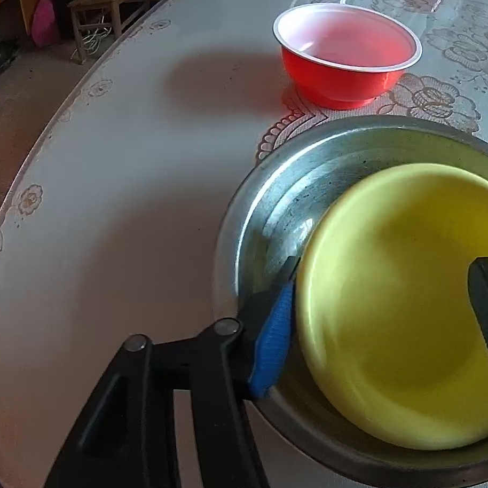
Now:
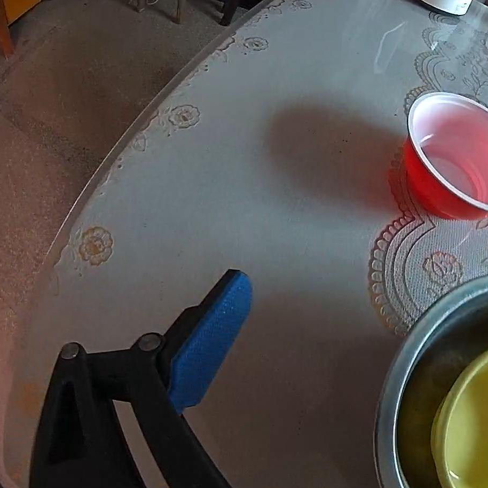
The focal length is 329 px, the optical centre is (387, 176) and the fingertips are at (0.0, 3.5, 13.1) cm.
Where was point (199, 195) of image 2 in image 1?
[110, 137]
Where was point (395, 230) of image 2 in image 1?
[284, 126]
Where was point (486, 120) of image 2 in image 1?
[363, 16]
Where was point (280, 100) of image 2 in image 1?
[180, 56]
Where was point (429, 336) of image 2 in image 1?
[283, 170]
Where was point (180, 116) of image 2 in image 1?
[97, 89]
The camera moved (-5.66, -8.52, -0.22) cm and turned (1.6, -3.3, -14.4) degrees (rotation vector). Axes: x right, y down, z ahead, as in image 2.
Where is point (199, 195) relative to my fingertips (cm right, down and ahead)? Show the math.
In image 1: (110, 137)
Lens distortion: too large to triangulate
Depth ~ 19.2 cm
Right of the camera ~ -12.4 cm
Down from the camera ~ 1.2 cm
From the fingertips = (right, down, depth) - fingertips = (-12.4, 1.2, 19.2) - (0.0, 3.5, 13.1) = (-12.4, -2.3, 6.1) cm
Would closing now pinch that exact spot? no
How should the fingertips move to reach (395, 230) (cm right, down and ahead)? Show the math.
In image 1: (284, 126)
Lens distortion: small
Corrected for the turn = (284, 126) rotated by (-1.6, 3.3, 14.4) degrees = (319, 115)
Shift in y = 115 - 230 = -115 px
Pixels from centre = 115 - 176 = -61 px
Depth = (focal length * move down - pixels from centre * move ahead) / shift = (329 * (-8.52) - (-61) * (-0.22)) / (-115) = (-2803.08 - 13.42) / (-115) = -2816.5 / (-115) = 24.5 cm
Right of the camera = (x - centre x) * depth / focal length = (395 - 387) * 24.5 / 329 = 0.6 cm
Down from the camera = (y - centre y) * depth / focal length = (230 - 176) * 24.5 / 329 = 4.0 cm
From the fingertips = (right, down, depth) - fingertips = (0.6, 4.0, 24.5) - (0.0, 3.5, 13.1) = (0.6, 0.5, 11.4) cm
Would closing now pinch that exact spot? no
